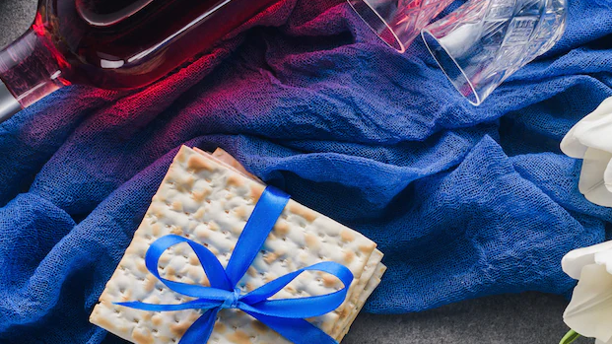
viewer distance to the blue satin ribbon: 54 cm
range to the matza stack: 55 cm
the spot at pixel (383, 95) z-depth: 56 cm
